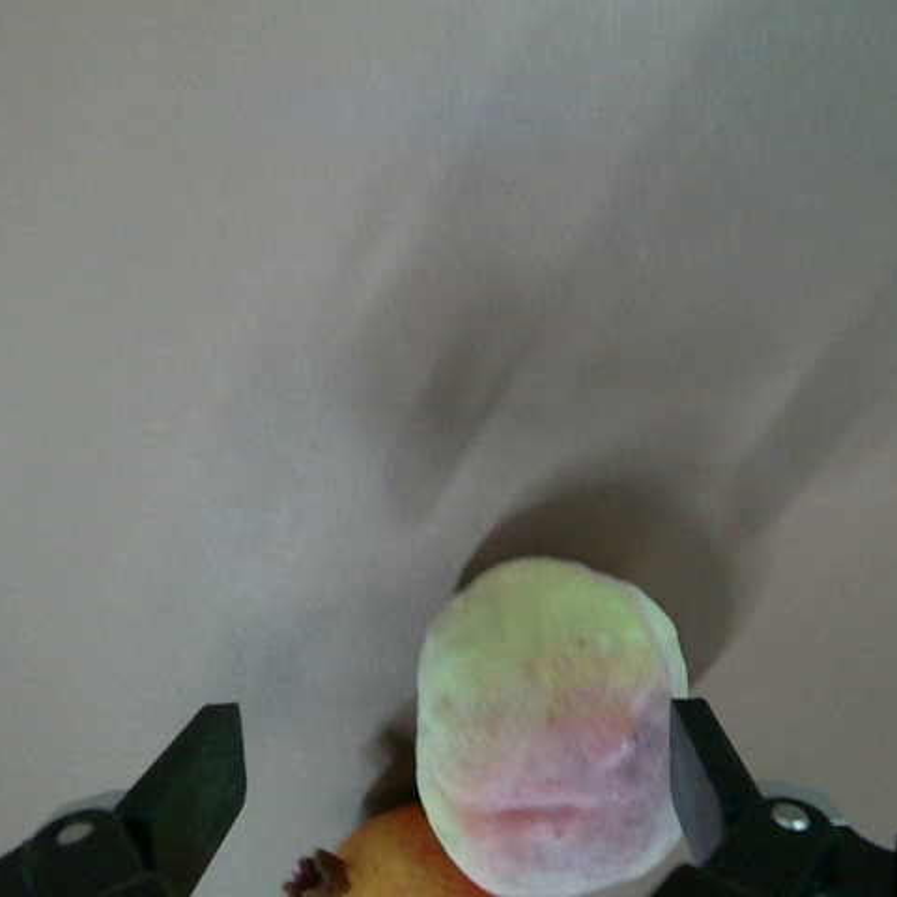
Q1. Say how far the tool tip is from the peach at x=552, y=673. (Unit: inches)
A1. Something like 1.0 inches.

